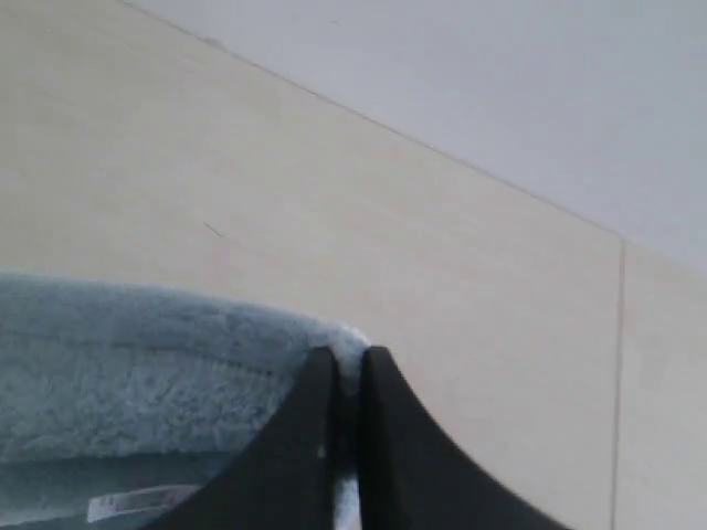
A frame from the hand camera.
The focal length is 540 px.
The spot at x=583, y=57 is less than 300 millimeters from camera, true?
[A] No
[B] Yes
A
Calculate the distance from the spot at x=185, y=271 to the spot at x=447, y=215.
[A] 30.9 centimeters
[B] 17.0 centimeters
A
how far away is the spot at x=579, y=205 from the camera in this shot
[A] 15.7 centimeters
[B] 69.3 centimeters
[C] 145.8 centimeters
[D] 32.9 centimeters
B
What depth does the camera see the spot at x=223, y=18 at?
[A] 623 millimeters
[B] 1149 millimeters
A
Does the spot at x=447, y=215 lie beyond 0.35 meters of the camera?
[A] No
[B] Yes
B
